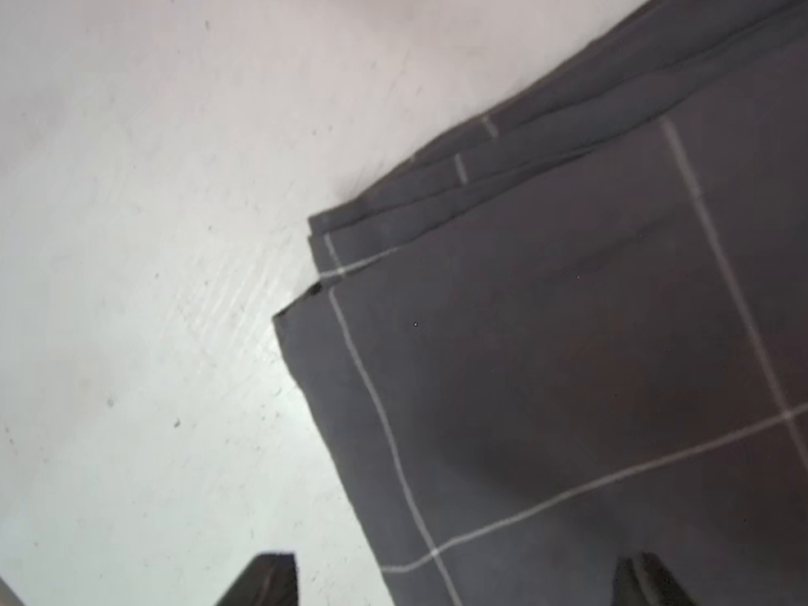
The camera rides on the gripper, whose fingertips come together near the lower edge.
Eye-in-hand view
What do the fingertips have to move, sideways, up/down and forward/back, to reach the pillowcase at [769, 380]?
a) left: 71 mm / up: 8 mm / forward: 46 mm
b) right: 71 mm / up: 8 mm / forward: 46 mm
b) right: 71 mm / up: 8 mm / forward: 46 mm
